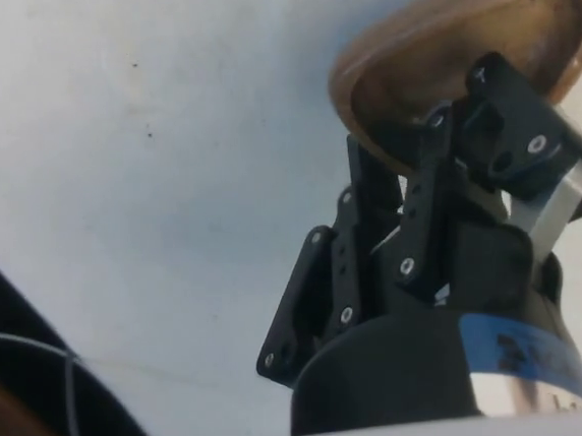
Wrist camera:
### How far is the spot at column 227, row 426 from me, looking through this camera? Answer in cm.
Close to 64 cm.

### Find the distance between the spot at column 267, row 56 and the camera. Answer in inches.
It's roughly 11 in from the lens.

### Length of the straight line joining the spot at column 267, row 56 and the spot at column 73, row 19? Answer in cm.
9 cm

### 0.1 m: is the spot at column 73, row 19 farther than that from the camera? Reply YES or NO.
YES.

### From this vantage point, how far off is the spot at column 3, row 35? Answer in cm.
I'd say 30 cm.

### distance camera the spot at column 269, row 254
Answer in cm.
The camera is 40 cm from the spot at column 269, row 254.

